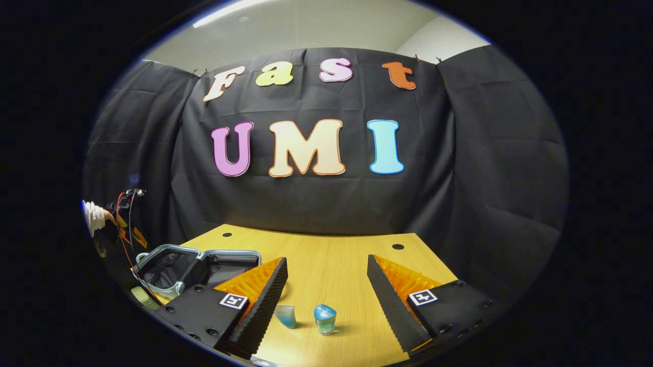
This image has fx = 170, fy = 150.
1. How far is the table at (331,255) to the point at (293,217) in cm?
I get 30.0 cm.
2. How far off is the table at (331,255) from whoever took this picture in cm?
60.8 cm, roughly.
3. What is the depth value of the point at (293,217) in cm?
The point at (293,217) sits about 79.1 cm away.
